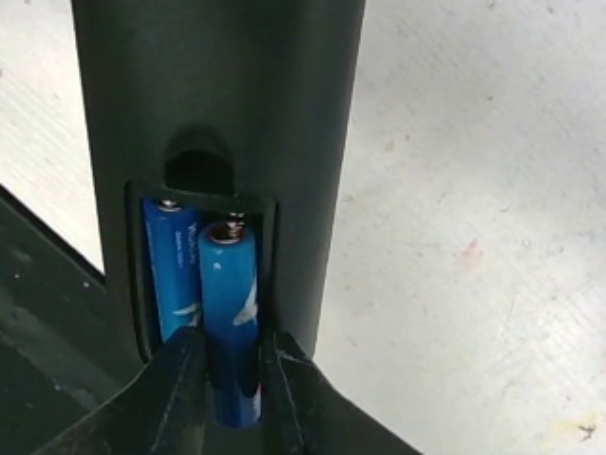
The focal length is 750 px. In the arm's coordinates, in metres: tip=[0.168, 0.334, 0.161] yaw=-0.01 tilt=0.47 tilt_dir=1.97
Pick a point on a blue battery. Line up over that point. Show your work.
Blue battery: at (233, 304)
Spot straight below the gripper: (230, 338)
Error right in the image ~ 0.002 m
Error up in the image ~ 0.011 m
Image right, in the arm's axes = (cos(yaw), sin(yaw)) = (cos(-0.01), sin(-0.01)) = (1.000, -0.010)
Image up, in the arm's axes = (-sin(yaw), cos(yaw)) = (0.010, 1.000)
Move = error right * image right + error up * image up = 0.002 * (1.000, -0.010) + 0.011 * (0.010, 1.000) = (0.002, 0.011) m
New position = tip + move = (0.168, 0.334) + (0.002, 0.011) = (0.170, 0.345) m
Distance to move = sqrt(0.002**2 + 0.011**2) = 0.011 m
Lined up before the move (within 0.02 m)? 0.011 < 0.02, so yes
